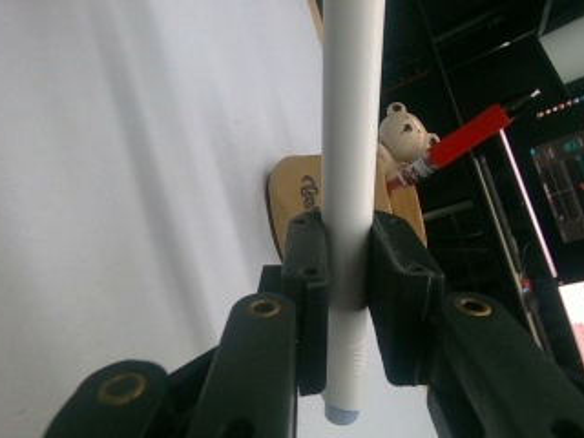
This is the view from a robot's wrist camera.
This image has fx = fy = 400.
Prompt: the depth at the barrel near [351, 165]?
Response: Around 7.8 cm.

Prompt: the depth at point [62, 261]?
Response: Around 13.1 cm.

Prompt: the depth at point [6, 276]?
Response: Around 11.6 cm.

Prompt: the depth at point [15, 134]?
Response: Around 13.1 cm.

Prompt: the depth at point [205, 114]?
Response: Around 22.4 cm.

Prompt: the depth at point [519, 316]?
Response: Around 105.9 cm.

